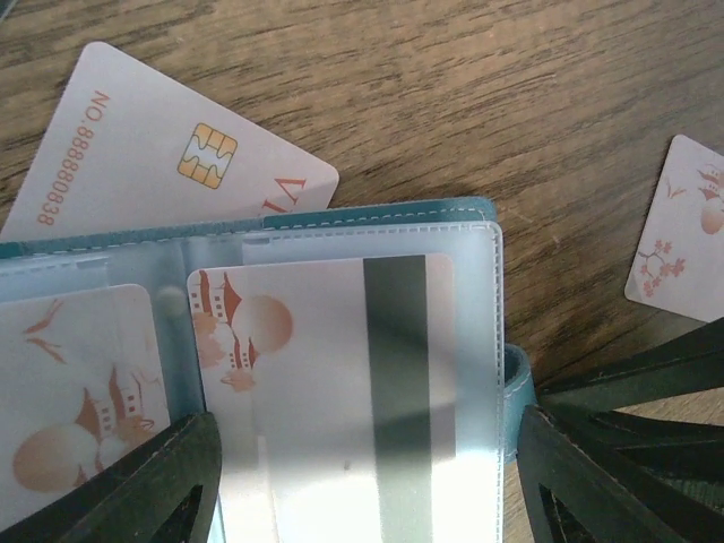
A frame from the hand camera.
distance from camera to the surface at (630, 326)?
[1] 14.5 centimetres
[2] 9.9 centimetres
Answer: 1
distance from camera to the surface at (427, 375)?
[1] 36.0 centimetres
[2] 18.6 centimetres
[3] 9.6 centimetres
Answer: 3
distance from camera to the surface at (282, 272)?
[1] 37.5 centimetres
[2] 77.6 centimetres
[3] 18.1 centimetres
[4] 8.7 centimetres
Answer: 4
